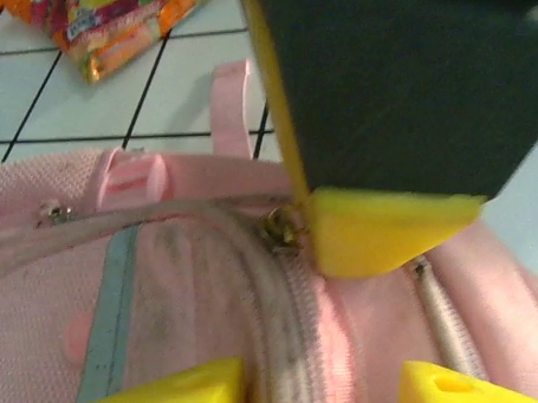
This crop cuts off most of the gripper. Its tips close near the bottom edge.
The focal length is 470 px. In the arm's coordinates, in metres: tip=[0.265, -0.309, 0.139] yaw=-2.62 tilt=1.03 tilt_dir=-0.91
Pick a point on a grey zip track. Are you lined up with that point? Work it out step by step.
Grey zip track: pixel (282, 324)
Where the gripper would land if it went straight down: (321, 384)
Offset right in the image: about -0.007 m
Offset up in the image: about 0.012 m
Image right, in the arm's axes = (cos(yaw), sin(yaw)) = (cos(-2.62), sin(-2.62)) = (-0.867, -0.498)
Image up, in the arm's axes = (-sin(yaw), cos(yaw)) = (0.498, -0.867)
Move = offset right * image right + offset up * image up = -0.007 * (-0.867, -0.498) + 0.012 * (0.498, -0.867) = (0.012, -0.007) m
New position = tip + move = (0.265, -0.309) + (0.012, -0.007) = (0.277, -0.316) m
Distance to move = sqrt(0.012^2 + (-0.007)^2) = 0.014 m
Lined up (within 0.02 m)? 0.014 < 0.02, so yes
